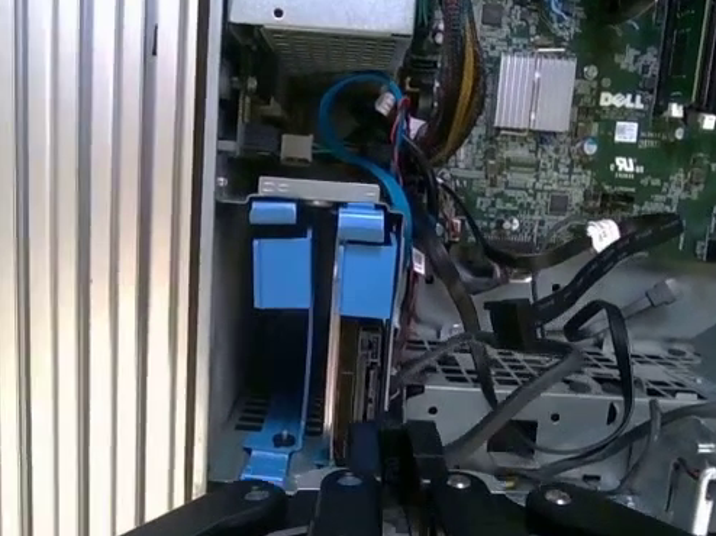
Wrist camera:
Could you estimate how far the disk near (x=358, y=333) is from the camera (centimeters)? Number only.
21.9
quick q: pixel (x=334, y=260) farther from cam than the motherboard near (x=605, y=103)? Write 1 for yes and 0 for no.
0
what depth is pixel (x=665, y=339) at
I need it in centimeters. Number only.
37.3
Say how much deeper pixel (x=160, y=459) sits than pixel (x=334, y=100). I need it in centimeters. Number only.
12.1
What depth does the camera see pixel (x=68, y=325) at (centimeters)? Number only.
37.5
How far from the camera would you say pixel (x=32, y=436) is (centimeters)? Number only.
38.4
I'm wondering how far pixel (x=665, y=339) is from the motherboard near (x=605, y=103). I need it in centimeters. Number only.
15.7
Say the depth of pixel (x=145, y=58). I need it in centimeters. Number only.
35.3
